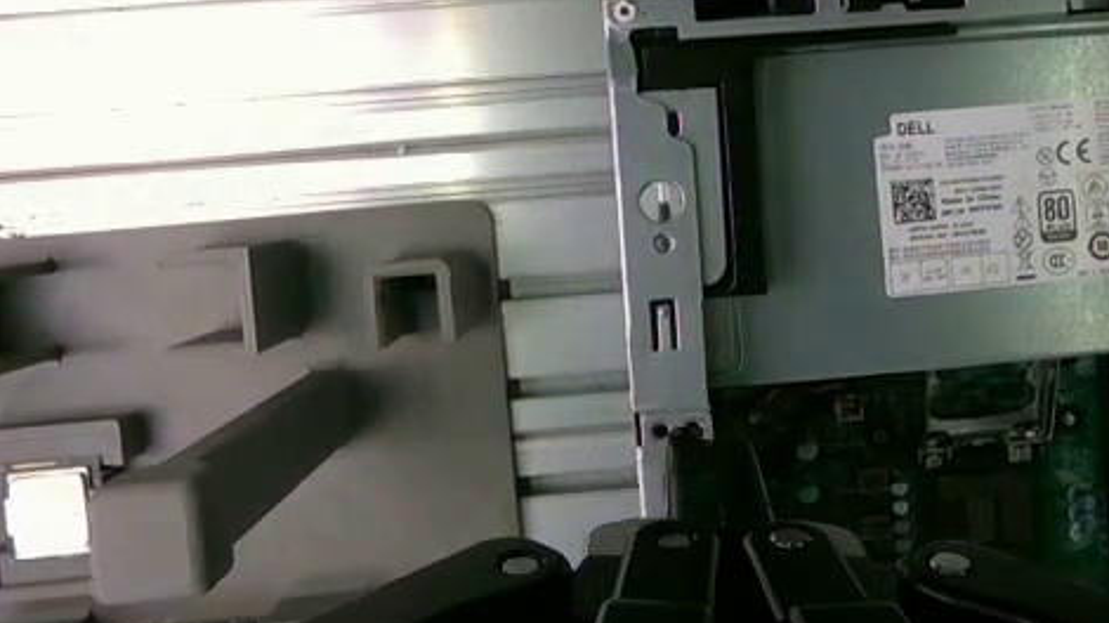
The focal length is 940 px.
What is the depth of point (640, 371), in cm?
20.2
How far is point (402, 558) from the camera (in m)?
0.367
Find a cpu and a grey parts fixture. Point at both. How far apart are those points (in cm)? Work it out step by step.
Cpu: at (48, 513), depth ≈ 35.0 cm
Grey parts fixture: at (279, 307), depth ≈ 34.6 cm
Difference across the image ≈ 11.9 cm
Depth difference = 35.0 - 34.6 = 0.4 cm
Distance = √(difference across the image² + depth difference²) = √(11.9² + 0.4²) = 11.9 cm
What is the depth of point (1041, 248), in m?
0.220
